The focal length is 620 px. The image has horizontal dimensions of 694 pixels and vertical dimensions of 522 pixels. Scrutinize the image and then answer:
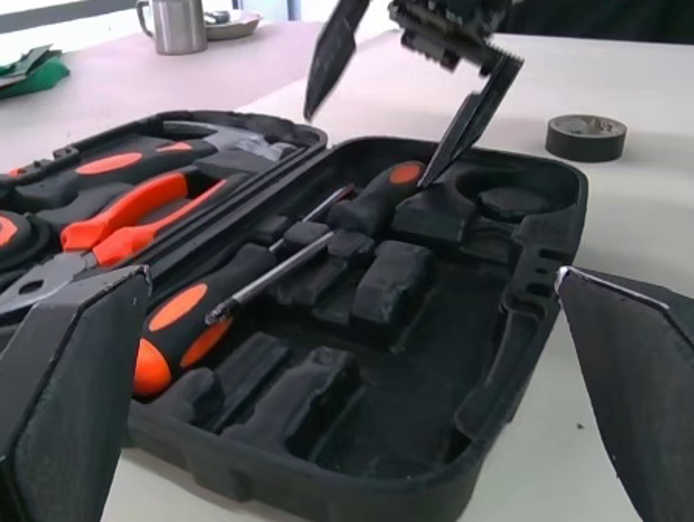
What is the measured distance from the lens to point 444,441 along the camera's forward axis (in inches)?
7.33

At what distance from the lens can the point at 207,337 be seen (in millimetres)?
218

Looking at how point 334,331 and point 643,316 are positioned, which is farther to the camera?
point 334,331

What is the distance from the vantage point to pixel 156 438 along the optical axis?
16.9 cm

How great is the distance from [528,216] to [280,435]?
0.553 ft

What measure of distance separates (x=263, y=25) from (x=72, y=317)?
36.61 inches

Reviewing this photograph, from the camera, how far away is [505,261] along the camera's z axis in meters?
0.27

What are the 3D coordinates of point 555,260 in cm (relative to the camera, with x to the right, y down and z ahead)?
(8.1, 0.0, 24.7)

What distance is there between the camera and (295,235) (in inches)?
10.67

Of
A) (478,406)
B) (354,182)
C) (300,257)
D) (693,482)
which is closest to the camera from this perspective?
(693,482)

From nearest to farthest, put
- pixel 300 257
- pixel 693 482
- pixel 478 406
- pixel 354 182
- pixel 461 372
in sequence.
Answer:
pixel 693 482, pixel 478 406, pixel 461 372, pixel 300 257, pixel 354 182

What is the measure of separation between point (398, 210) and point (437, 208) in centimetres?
1.8

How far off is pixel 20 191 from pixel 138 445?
0.612 ft

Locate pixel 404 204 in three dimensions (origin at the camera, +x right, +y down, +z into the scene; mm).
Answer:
(27, -27, 299)

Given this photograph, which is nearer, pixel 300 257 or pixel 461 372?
pixel 461 372

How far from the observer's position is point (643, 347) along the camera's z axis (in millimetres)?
81

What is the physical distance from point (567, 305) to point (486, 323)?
14.1cm

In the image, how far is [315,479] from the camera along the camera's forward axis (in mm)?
150

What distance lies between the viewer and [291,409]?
17.8 centimetres

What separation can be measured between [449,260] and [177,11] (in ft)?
1.95

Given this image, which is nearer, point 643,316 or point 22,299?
point 643,316

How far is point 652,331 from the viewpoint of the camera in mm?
79

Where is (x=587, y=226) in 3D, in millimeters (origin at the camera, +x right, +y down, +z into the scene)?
(125, -18, 329)
